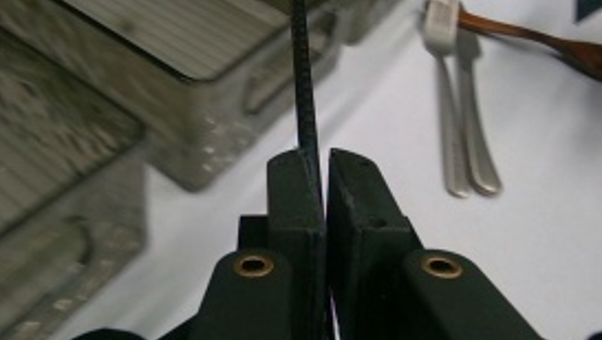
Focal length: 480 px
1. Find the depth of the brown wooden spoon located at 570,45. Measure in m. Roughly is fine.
0.38 meters
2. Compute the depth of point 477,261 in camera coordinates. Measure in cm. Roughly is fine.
25 centimeters
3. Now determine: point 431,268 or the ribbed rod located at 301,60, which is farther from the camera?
the ribbed rod located at 301,60
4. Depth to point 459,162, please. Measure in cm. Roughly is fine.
29 centimeters
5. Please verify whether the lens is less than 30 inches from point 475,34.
yes
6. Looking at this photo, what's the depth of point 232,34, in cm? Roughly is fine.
33 centimeters
